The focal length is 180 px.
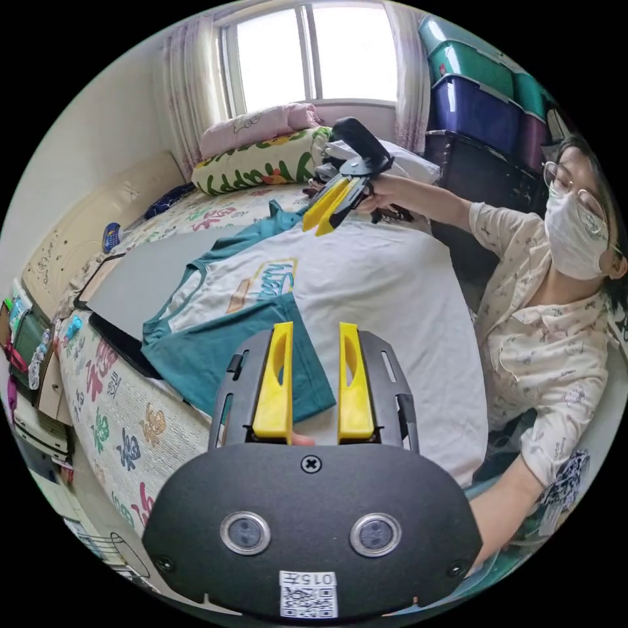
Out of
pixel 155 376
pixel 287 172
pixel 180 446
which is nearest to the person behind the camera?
pixel 180 446

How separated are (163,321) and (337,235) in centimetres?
78.1

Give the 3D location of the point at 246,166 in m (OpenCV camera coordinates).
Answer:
(-0.806, -1.715, 1.569)

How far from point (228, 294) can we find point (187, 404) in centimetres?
36.2

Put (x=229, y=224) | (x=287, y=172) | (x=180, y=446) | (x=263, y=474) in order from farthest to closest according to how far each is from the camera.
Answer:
(x=287, y=172) > (x=229, y=224) > (x=180, y=446) > (x=263, y=474)

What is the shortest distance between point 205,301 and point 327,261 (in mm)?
441

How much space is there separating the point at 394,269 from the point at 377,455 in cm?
58.7

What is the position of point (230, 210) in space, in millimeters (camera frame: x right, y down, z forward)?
(-716, -885, 1271)

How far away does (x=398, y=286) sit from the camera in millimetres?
530

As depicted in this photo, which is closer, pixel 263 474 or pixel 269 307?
pixel 263 474

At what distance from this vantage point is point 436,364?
386 millimetres

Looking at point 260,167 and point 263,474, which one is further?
point 260,167

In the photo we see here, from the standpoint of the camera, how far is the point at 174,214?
1764mm

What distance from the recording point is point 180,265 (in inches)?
31.88

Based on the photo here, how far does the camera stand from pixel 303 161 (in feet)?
4.631

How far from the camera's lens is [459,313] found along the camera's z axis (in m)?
0.459

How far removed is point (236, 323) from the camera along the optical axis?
1.657 feet

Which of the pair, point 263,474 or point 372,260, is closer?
point 263,474

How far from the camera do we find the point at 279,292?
0.548 m

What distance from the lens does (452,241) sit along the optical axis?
5.698 feet

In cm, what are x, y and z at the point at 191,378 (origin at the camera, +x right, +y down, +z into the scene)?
(-35.5, 16.7, 43.3)

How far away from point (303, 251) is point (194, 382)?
1.850ft

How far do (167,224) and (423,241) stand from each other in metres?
2.488
